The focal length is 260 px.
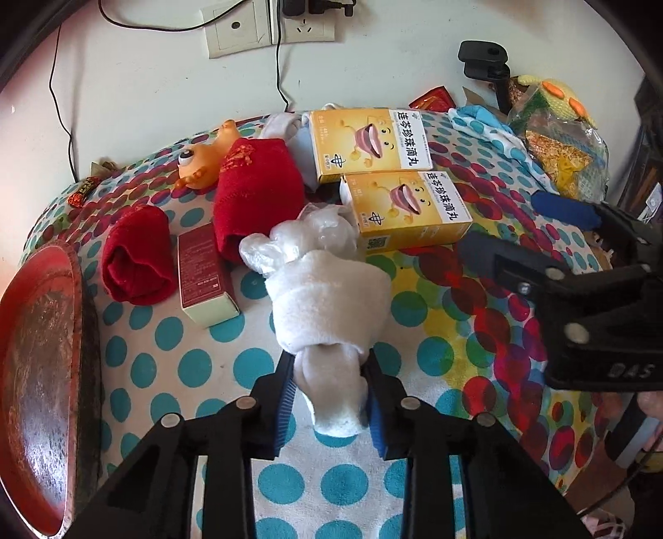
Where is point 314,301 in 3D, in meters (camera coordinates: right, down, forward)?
(-0.005, 0.006, 0.106)

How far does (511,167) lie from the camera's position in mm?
250

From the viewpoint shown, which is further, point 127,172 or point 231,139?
point 127,172

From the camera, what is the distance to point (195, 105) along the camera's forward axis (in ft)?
0.829

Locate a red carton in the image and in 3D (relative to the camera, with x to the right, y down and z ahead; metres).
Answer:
(205, 274), at (-0.069, -0.007, 0.132)

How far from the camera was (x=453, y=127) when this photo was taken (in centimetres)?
29.8

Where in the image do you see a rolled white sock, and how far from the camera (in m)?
(327,307), 0.104 m

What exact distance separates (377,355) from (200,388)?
0.104 metres

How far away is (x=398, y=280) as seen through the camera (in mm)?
162

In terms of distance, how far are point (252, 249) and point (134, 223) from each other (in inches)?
3.56

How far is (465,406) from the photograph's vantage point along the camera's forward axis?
0.390 feet

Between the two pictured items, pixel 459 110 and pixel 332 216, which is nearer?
pixel 332 216

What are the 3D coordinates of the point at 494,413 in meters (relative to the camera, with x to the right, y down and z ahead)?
(0.100, 0.076, 0.114)

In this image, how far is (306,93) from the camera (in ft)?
0.948

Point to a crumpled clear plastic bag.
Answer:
(307, 236)

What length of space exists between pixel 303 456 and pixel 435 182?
0.637 feet

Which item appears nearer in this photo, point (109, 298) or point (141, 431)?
point (141, 431)

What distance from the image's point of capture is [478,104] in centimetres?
29.5

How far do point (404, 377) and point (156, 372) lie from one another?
0.500 feet

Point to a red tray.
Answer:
(37,373)

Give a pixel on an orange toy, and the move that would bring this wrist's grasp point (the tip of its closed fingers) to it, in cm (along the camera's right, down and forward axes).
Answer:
[203,158], offset (-10.9, -14.9, 5.5)

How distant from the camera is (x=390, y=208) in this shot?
0.501 ft
